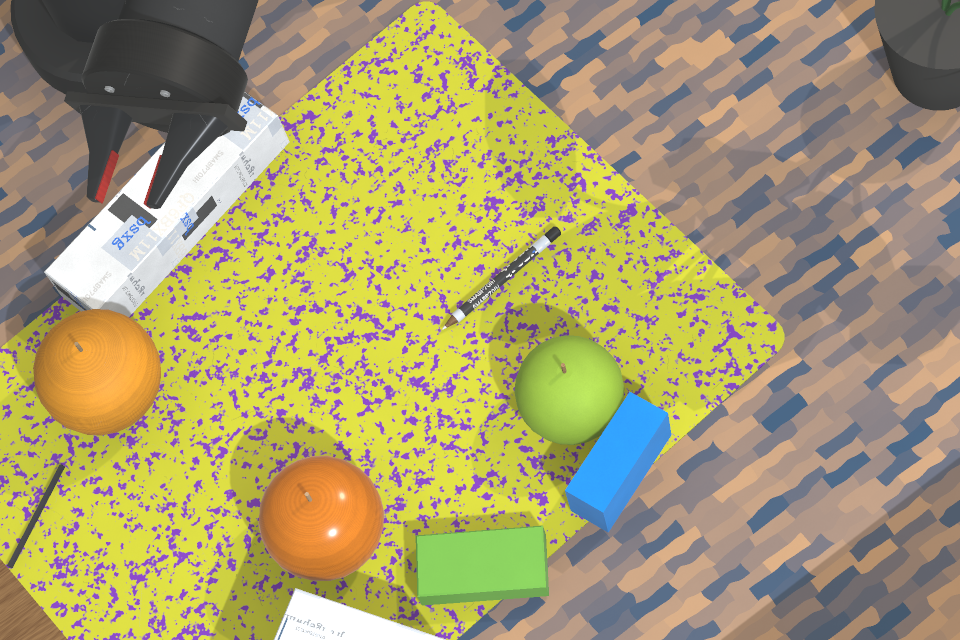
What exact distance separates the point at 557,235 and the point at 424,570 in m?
0.238

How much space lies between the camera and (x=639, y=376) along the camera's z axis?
1.460 meters

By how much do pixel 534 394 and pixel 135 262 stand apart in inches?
10.92

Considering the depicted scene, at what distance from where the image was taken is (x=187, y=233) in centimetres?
151.9

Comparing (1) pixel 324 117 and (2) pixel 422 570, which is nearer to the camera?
(2) pixel 422 570

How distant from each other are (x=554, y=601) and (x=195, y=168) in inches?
14.34

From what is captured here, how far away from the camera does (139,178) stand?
1517mm

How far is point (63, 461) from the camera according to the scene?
1488mm

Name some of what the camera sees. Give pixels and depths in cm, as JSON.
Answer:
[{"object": "pen", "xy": [503, 276], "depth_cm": 149.2}, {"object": "box", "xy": [164, 236], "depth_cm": 149.8}]

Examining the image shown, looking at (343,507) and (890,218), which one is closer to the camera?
(343,507)

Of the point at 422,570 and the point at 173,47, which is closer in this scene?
the point at 173,47

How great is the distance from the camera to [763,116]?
4.991 ft

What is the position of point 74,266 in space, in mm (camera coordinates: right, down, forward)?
(-257, -34, 1498)

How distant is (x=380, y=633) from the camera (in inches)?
53.02

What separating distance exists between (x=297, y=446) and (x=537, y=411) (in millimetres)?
164

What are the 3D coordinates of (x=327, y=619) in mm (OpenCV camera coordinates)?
(-88, 172, 1354)

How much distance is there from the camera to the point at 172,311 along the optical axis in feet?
4.987

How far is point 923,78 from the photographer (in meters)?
1.455
